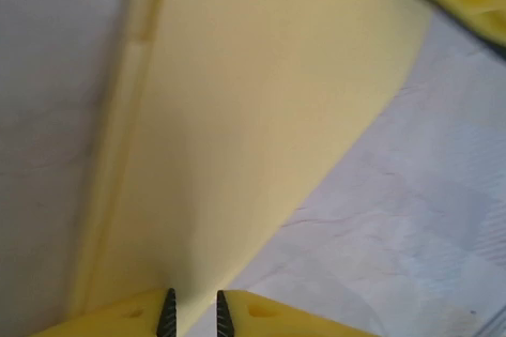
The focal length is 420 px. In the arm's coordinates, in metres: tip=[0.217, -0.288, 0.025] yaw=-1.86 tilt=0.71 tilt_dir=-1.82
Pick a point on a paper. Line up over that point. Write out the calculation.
Paper: at (284, 87)
Spot straight below the gripper: (179, 298)
Gap right in the image ≈ 0.029 m
Gap up in the image ≈ 0.045 m
Image right, in the arm's axes = (cos(yaw), sin(yaw)) = (cos(-1.86), sin(-1.86)) = (-0.285, -0.958)
Image up, in the arm's axes = (-sin(yaw), cos(yaw)) = (0.958, -0.285)
Move = gap right * image right + gap up * image up = 0.029 * (-0.285, -0.958) + 0.045 * (0.958, -0.285) = (0.035, -0.041) m
Target = tip + move = (0.217, -0.288) + (0.035, -0.041) = (0.252, -0.329) m
Length of the move = sqrt(0.035^2 + (-0.041)^2) = 0.054 m
Lined up to begin with (within 0.02 m)? 0.054 >= 0.02, so no
